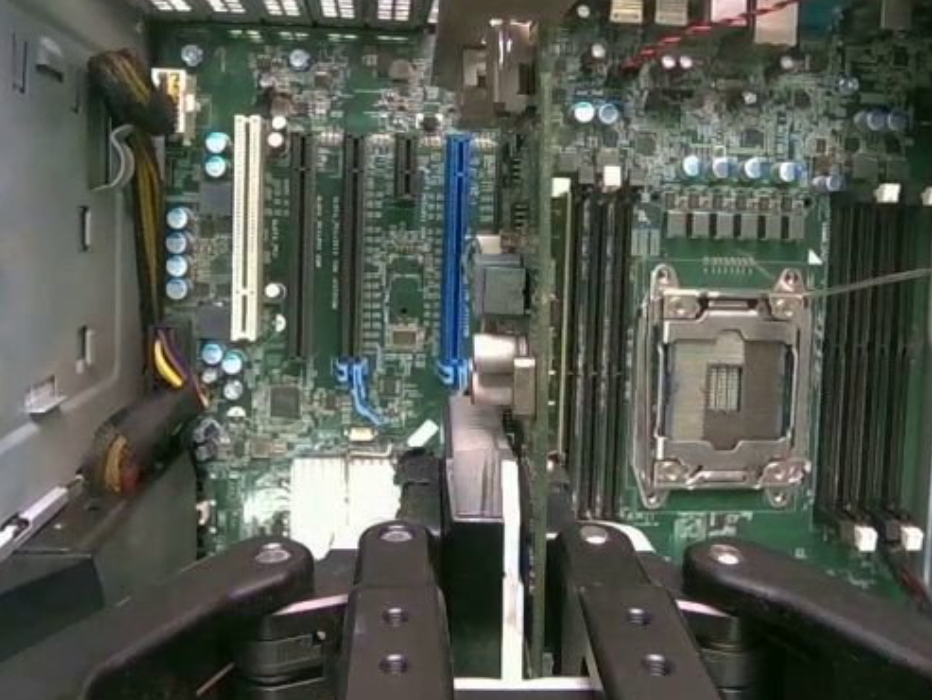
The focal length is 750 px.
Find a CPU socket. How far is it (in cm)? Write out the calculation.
Pixel: (723, 385)
Edge pixels: (720, 488), (724, 289)
Apparent span = sqrt((724 - 720)^2 + (488 - 289)^2) = 199 px
Real span: about 8.4 cm
Distance = focal length * real span / apparent span = 750 * 8.4 / 199 = 31.7 cm
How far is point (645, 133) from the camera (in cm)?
30.7
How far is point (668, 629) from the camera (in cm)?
8.3
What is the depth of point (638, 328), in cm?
30.8
